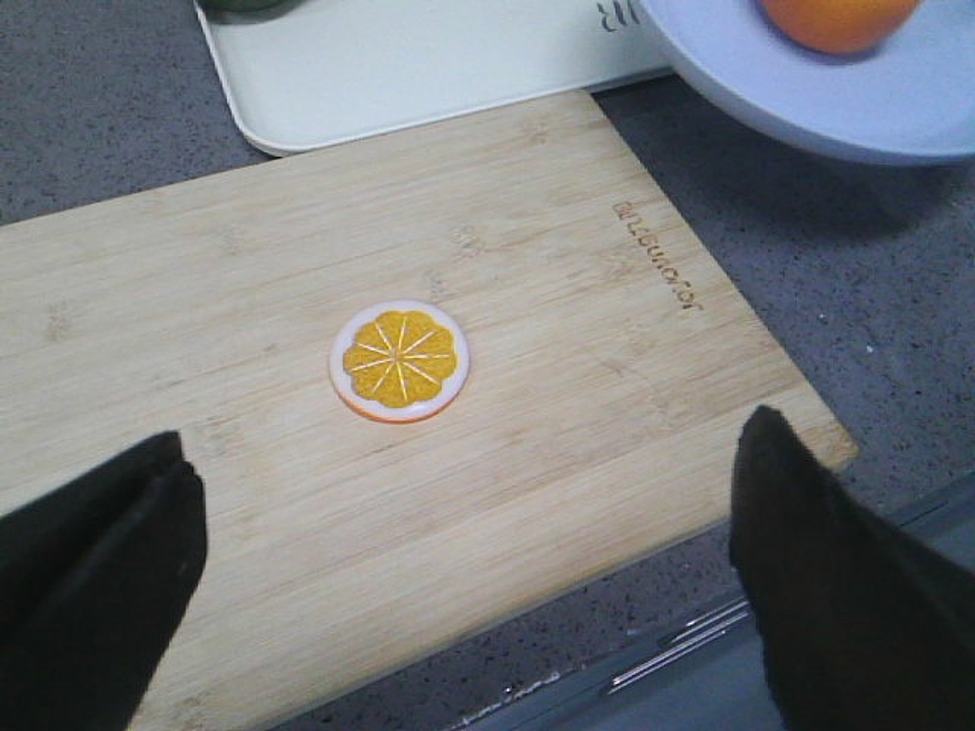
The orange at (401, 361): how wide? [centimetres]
About 5.6 cm, judging by the image.
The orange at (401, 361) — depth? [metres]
I'd estimate 0.306 m.
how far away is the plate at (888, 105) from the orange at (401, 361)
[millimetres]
The distance is about 259 mm.
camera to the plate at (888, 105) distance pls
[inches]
Around 14.0 in.
